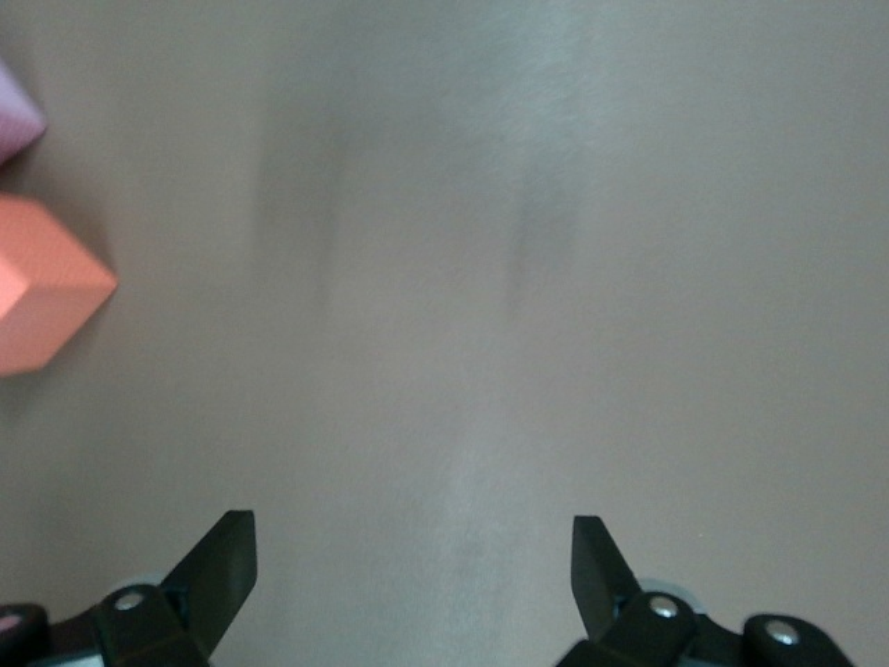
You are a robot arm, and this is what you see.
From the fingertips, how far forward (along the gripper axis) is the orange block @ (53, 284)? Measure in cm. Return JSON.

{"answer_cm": 7.8}

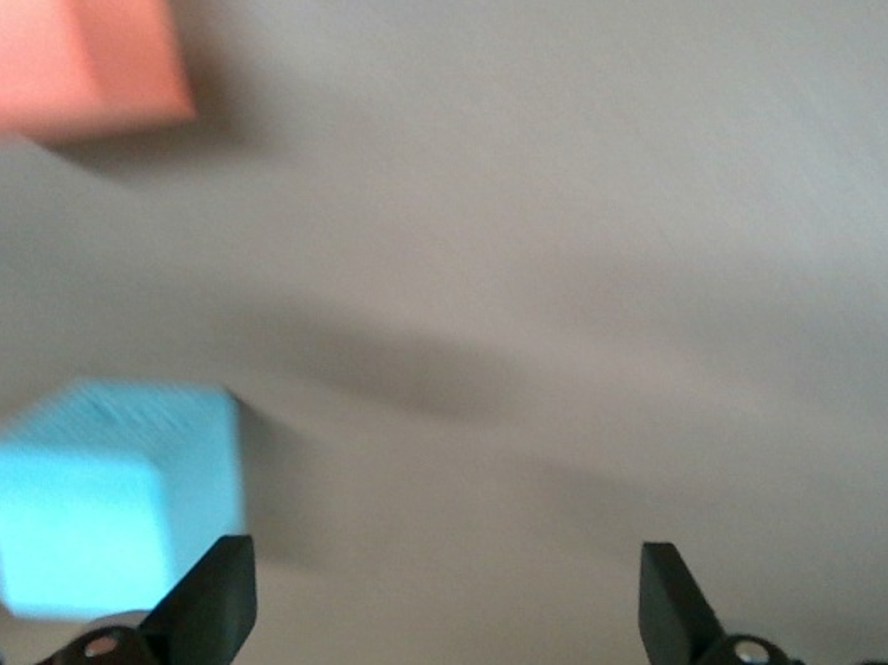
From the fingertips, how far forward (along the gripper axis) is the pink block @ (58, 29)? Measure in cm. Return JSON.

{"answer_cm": 1.7}

